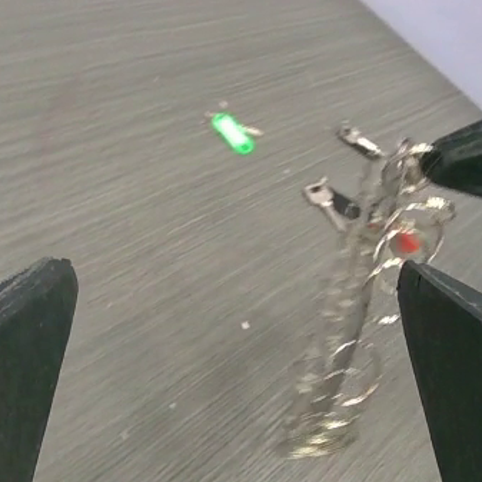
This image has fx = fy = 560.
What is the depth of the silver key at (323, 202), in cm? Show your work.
Actual span ≈ 5.0 cm
Edge pixels: (314, 183), (337, 231)
Span in the image = √((337 - 314)² + (231 - 183)²) = 53 px
Depth = focal length · actual span / span in the image = 560 · 5.0 / 53 = 52.8 cm
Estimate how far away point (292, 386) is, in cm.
38.0
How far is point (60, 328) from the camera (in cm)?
13.7
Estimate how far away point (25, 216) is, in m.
0.39
